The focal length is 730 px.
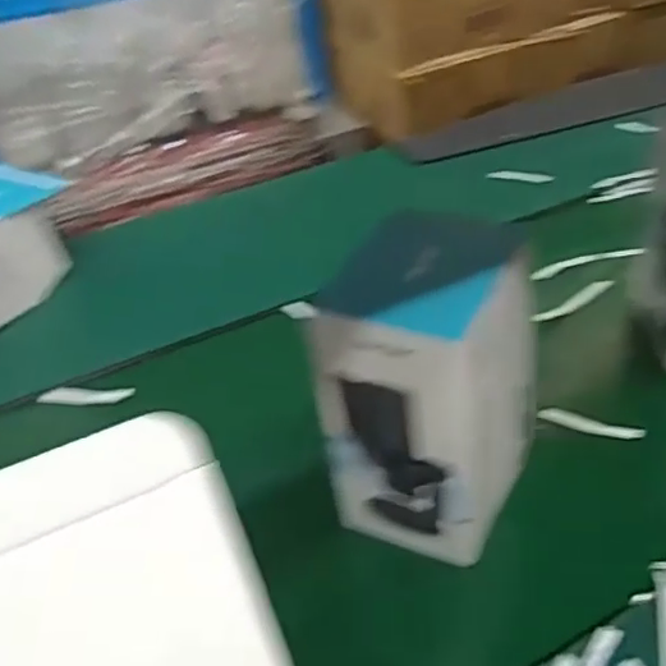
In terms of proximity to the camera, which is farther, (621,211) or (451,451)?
(621,211)

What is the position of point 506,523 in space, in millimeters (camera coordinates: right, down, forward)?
(188, 204, 780)

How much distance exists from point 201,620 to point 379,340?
0.24m

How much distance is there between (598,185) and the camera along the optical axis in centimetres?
102.8

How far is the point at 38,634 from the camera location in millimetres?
254

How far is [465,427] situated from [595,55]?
128.9cm

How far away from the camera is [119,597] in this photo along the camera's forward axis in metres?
0.26

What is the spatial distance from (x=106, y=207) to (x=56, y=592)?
1.24 m

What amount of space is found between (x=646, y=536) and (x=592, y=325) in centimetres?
24.5

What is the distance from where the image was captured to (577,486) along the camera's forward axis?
0.80 meters

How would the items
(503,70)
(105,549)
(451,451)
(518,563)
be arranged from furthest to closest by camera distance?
(503,70) > (518,563) > (451,451) > (105,549)

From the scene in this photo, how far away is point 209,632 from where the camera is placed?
263mm

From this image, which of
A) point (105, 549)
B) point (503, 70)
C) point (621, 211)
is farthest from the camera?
point (503, 70)

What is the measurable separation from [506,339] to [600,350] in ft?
1.17

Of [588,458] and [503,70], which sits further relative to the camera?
[503,70]

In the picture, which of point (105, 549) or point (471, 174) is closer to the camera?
point (105, 549)

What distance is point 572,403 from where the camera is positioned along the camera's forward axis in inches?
34.34

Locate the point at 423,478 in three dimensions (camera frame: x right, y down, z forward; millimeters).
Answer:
(68, 106, 538)

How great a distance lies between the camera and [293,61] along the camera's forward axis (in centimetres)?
161.7

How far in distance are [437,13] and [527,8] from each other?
0.678 feet

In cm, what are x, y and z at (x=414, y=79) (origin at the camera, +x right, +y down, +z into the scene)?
(15.5, -47.8, 133.5)

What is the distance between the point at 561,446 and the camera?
80.2cm

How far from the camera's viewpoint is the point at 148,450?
0.27 meters
